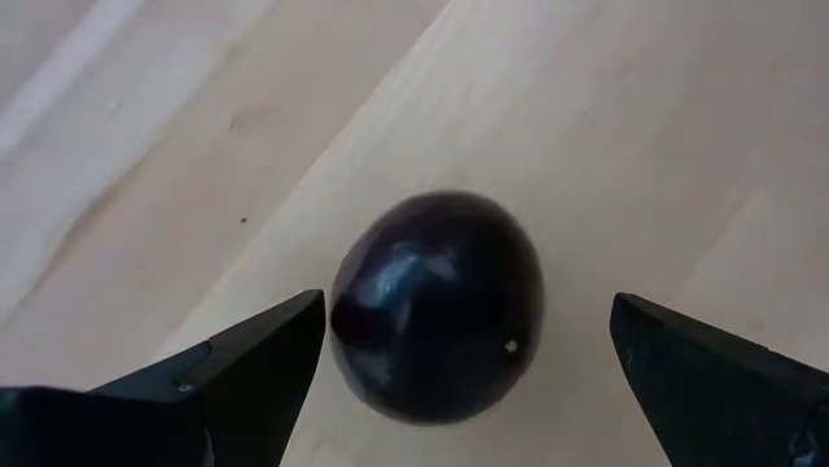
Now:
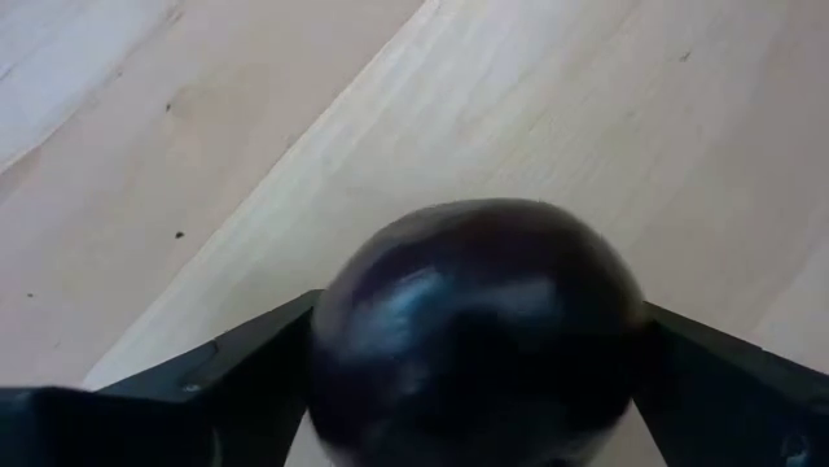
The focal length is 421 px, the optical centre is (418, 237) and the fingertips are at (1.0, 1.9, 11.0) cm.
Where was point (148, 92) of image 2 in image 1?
[216, 113]
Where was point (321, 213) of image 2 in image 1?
[348, 198]
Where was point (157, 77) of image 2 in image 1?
[223, 101]
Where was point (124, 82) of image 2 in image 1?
[200, 106]
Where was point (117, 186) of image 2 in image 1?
[196, 185]
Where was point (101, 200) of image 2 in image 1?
[186, 196]
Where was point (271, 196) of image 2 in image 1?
[310, 187]
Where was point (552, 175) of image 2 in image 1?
[526, 160]
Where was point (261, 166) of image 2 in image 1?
[301, 165]
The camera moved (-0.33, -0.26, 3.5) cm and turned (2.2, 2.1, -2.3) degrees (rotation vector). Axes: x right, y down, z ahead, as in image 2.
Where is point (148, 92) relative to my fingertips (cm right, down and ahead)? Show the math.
Match in image 1: (216, 113)
Lens distortion: small
Without the rotation = (216, 113) rotated by (-2.2, -2.1, 2.3) degrees = (204, 120)
Shift in x = 204 - 148 = 56 px
Pixels from centre = 204 - 418 = -214 px
Depth = (focal length * move right - pixels from centre * move ahead) / shift = (421 * (-0.33) - (-214) * 3.5) / 56 = (-138.93 - (-749)) / 56 = 610.07 / 56 = 10.9 cm
Right of the camera = (x - centre x) * depth / focal length = (148 - 418) * 10.9 / 421 = -7.0 cm
Down from the camera = (y - centre y) * depth / focal length = (92 - 237) * 10.9 / 421 = -3.8 cm
From the fingertips = (right, down, depth) - fingertips = (-7.0, -3.8, 10.9) - (1.0, 1.9, 11.0) = (-8.0, -5.7, -0.1) cm
Would closing now pinch that exact spot? no
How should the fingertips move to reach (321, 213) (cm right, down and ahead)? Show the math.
Match in image 1: (348, 198)
Lens distortion: small
Without the rotation = (348, 198) rotated by (-2.2, -2.1, 2.3) degrees = (334, 211)
Shift in x = 334 - 321 = 13 px
Pixels from centre = 334 - 418 = -84 px
Depth = (focal length * move right - pixels from centre * move ahead) / shift = (421 * (-0.33) - (-84) * 3.5) / 13 = (-138.93 - (-294)) / 13 = 155.07 / 13 = 11.9 cm
Right of the camera = (x - centre x) * depth / focal length = (321 - 418) * 11.9 / 421 = -2.7 cm
Down from the camera = (y - centre y) * depth / focal length = (213 - 237) * 11.9 / 421 = -0.7 cm
From the fingertips = (right, down, depth) - fingertips = (-2.7, -0.7, 11.9) - (1.0, 1.9, 11.0) = (-3.7, -2.6, 0.9) cm
Would closing now pinch that exact spot? no
